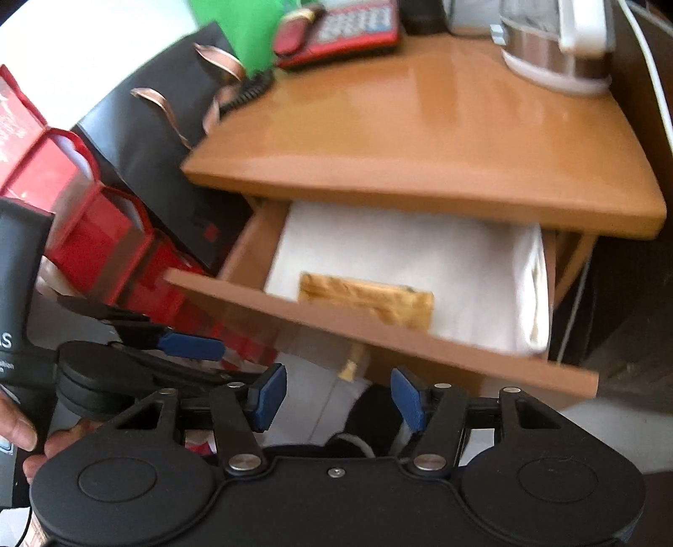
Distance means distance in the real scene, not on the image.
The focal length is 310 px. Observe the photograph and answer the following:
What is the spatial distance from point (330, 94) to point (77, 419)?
14.38 inches

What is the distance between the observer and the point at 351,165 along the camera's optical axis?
22.8cm

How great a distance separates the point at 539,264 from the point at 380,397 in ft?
1.32

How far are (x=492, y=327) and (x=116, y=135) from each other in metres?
0.43

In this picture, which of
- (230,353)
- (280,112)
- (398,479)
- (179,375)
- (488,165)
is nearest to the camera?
(398,479)

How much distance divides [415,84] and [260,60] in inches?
15.16

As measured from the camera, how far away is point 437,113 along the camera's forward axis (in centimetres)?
23.0

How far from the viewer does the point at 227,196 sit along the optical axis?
1.455 feet

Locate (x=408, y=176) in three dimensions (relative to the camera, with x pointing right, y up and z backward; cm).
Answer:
(5.1, 8.2, -20.7)

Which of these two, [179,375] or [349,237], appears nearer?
[179,375]

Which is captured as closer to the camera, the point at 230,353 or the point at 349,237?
the point at 349,237

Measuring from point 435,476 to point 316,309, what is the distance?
169 mm

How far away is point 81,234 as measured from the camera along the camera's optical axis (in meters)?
0.28

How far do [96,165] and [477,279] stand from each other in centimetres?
44.7

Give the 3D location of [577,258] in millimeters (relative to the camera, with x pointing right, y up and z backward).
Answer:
(239, 36, -246)

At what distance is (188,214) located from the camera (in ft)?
1.28

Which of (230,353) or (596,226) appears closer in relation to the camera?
(596,226)

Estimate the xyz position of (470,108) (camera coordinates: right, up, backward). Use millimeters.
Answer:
(117, 161, -223)

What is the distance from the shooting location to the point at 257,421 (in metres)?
0.09

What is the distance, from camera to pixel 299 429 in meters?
0.61

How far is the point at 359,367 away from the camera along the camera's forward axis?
27.3 cm

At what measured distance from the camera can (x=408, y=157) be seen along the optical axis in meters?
0.21

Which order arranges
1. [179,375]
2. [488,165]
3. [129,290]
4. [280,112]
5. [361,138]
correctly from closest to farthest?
[179,375], [488,165], [361,138], [280,112], [129,290]
